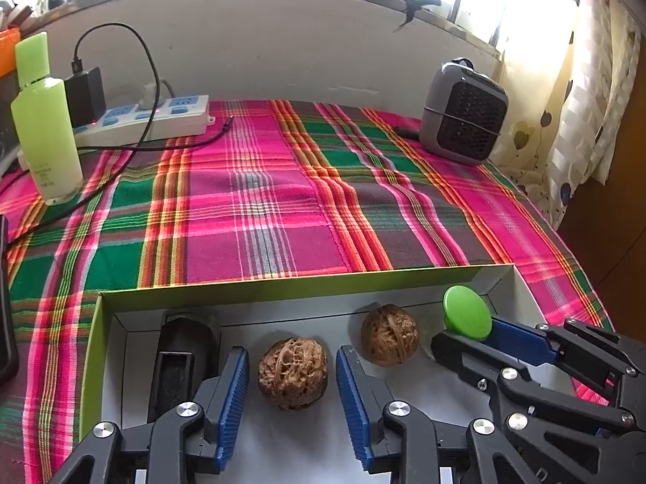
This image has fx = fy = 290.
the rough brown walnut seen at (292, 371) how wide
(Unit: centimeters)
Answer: Around 2.8 cm across.
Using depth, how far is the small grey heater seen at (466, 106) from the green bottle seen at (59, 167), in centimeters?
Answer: Straight line: 43.5 cm.
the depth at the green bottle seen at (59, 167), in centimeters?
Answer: It's roughly 16.6 cm from the lens.
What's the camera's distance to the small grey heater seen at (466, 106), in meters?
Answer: The camera is 0.256 m from the small grey heater seen at (466, 106).
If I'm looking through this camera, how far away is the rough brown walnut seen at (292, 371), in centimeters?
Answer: I'd estimate 10.7 cm.
